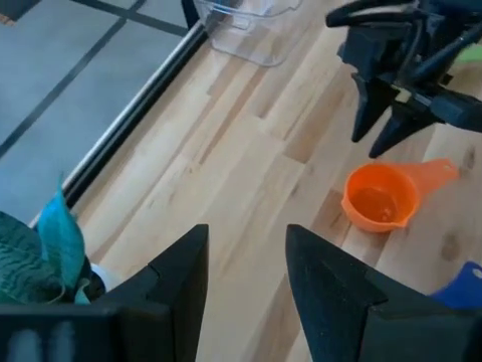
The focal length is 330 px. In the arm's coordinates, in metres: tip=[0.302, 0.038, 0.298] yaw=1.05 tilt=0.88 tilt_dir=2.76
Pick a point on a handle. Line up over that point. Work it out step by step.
Handle: at (431, 174)
Where the gripper would land: (276, 330)
Offset right in the image ≈ 0.193 m
Offset up in the image ≈ 0.157 m
Image right, in the arm's axes = (cos(yaw), sin(yaw)) = (cos(1.05), sin(1.05)) = (0.498, 0.867)
Image up, in the arm's axes = (-sin(yaw), cos(yaw)) = (-0.867, 0.498)
Move = offset right · image right + offset up · image up = 0.193 · (0.498, 0.867) + 0.157 · (-0.867, 0.498) = (-0.040, 0.246) m
New position = tip + move = (0.302, 0.038) + (-0.040, 0.246) = (0.262, 0.284) m
Distance to move = √((-0.040)² + 0.246²) = 0.249 m
Lined up before the move (within 0.02 m)? 0.249 ≥ 0.02, so no
